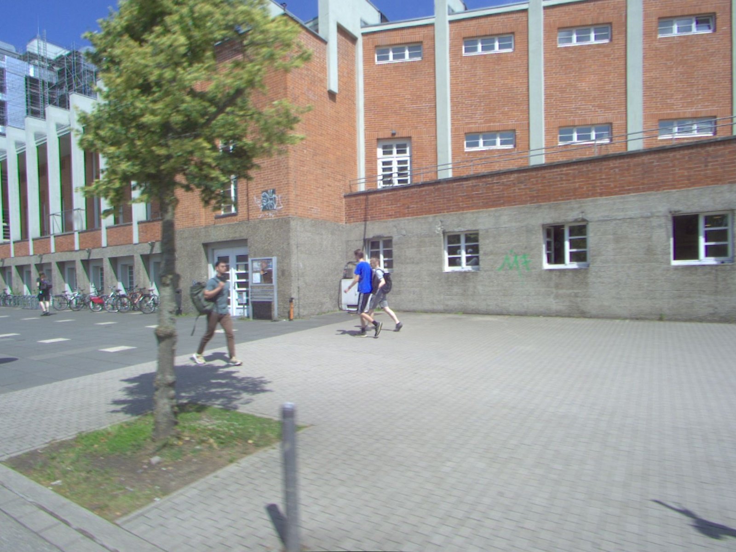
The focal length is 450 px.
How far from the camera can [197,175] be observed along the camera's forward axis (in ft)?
13.6

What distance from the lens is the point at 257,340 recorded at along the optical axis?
9766 mm

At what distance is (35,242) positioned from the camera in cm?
2801

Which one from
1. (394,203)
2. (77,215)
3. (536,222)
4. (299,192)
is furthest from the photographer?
(77,215)

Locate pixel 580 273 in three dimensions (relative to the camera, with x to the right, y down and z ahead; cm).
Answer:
(565, -4, 1222)

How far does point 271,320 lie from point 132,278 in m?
14.5

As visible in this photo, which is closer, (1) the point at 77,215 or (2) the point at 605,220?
(2) the point at 605,220

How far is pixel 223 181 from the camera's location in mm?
3991

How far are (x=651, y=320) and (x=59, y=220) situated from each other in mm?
30062

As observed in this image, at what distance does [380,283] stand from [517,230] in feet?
17.4

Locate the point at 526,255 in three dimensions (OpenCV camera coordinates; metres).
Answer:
(4.50, -0.54, 12.95)

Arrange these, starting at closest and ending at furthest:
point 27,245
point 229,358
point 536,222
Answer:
1. point 229,358
2. point 536,222
3. point 27,245

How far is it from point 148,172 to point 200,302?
368 centimetres

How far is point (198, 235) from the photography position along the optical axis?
16111 mm

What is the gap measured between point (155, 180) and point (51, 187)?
92.2 feet

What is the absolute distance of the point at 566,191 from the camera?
40.6 feet

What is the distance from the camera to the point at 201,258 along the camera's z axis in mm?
16080

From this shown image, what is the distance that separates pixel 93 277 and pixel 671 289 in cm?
2685

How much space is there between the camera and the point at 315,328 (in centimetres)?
1148

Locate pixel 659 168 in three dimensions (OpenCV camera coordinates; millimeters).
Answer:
(7101, -2526, 11302)

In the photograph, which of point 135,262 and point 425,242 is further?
point 135,262

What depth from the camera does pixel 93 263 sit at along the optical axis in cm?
2512

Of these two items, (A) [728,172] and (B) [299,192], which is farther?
(B) [299,192]
